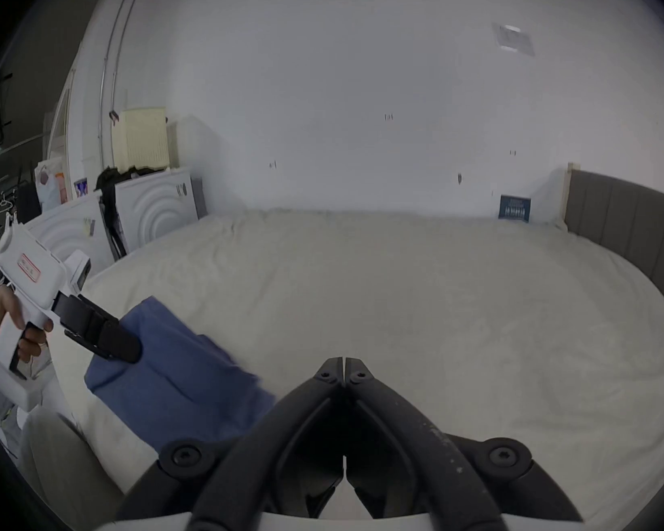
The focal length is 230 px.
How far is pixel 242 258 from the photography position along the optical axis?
634 millimetres

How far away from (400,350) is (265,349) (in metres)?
0.200

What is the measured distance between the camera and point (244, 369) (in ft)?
0.962

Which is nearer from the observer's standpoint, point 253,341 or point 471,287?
point 253,341

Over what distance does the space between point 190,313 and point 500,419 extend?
1.775ft

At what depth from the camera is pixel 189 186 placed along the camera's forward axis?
127.2 centimetres

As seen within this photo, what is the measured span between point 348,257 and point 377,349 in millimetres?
312

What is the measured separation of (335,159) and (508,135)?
34.57 inches

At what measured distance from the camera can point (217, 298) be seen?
45.5cm

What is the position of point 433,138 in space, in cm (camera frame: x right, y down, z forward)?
(46.3, -58.9, 88.5)

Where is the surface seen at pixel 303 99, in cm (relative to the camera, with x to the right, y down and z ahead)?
(-16.2, -86.1, 98.5)

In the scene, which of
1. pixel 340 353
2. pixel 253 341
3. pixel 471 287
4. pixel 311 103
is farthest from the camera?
pixel 311 103

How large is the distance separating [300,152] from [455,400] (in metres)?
1.221

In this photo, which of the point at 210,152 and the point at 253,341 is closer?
the point at 253,341

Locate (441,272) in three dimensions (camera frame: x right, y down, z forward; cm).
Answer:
(24.8, 1.6, 48.1)

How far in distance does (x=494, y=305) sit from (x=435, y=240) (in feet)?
1.123

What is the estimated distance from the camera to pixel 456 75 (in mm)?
704

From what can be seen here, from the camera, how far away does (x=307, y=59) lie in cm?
87.5

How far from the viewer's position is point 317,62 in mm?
871

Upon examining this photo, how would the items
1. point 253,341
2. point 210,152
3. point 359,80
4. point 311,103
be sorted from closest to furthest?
point 253,341
point 359,80
point 311,103
point 210,152

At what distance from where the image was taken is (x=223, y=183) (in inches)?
53.49

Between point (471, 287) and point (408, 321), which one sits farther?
point (471, 287)

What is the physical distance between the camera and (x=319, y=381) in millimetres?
86
